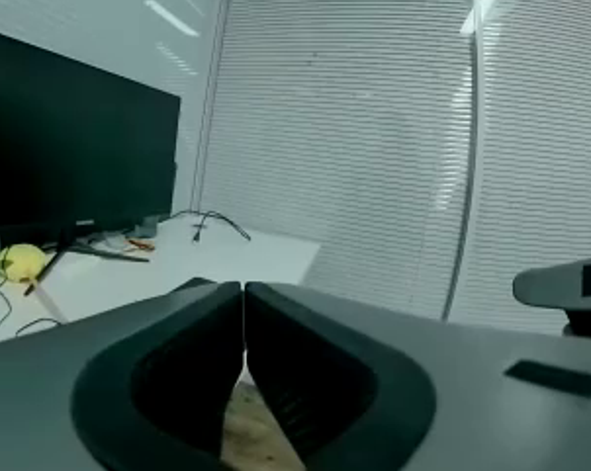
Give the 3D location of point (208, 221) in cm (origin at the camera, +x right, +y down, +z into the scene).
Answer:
(-37.6, -5.0, 126.1)

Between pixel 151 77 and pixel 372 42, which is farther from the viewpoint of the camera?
pixel 372 42

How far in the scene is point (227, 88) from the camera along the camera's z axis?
1.190 m

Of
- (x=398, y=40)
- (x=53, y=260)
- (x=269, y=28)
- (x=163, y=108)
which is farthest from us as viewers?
(x=269, y=28)

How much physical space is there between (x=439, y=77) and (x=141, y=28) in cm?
112.8

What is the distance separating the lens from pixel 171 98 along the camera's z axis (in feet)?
2.360

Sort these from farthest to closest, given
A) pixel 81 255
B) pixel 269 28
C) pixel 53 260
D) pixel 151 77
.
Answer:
pixel 269 28 > pixel 151 77 > pixel 81 255 > pixel 53 260

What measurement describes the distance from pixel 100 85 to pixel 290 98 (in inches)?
32.05

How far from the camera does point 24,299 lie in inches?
15.66

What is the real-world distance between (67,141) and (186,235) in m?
0.581

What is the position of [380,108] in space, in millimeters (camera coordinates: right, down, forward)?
(350, -479, 1080)

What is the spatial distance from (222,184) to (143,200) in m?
0.595

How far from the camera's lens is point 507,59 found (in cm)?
93.4

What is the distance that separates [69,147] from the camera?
1.536 ft

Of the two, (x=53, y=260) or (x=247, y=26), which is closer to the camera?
(x=53, y=260)

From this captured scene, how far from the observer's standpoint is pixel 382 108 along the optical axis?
1.078m

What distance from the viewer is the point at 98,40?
577 millimetres

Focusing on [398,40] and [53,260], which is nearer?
[53,260]

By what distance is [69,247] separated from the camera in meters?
0.596

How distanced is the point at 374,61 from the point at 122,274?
1.147 metres

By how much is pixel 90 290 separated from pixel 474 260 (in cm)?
126.0

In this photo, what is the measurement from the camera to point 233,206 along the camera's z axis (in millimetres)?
1299

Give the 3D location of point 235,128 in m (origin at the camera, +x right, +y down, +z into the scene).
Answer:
(-0.260, -0.470, 1.223)
